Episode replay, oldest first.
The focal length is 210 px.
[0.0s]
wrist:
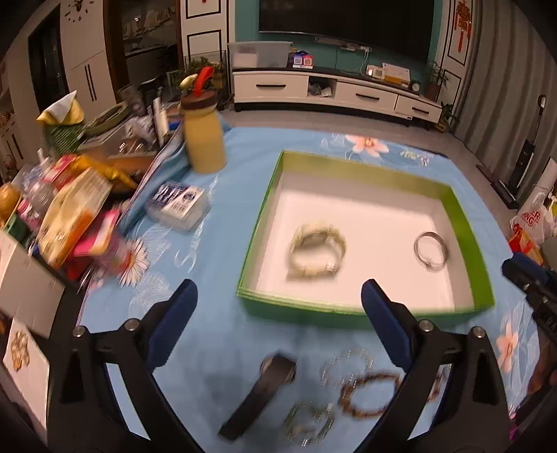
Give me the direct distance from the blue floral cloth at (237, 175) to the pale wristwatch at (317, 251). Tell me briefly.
195 mm
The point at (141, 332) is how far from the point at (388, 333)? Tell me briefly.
I get 99 mm.
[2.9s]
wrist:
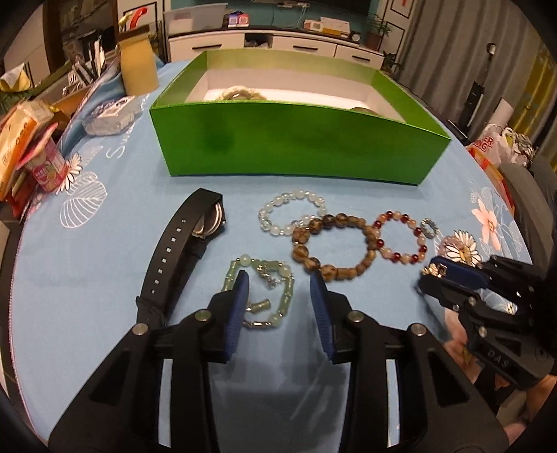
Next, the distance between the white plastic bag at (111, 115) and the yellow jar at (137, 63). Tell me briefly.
approx 142 mm
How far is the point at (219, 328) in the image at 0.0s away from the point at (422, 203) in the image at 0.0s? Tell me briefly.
My estimate is 342 mm.
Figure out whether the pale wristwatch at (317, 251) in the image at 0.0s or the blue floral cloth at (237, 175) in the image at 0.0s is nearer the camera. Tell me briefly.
Pretty sure it's the pale wristwatch.
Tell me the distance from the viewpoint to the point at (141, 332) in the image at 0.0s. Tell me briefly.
60 mm from the camera.
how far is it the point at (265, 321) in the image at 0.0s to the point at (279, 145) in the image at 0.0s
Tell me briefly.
The distance is about 342 mm.
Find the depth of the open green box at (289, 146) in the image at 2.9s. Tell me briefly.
Roughly 164 mm from the viewpoint.
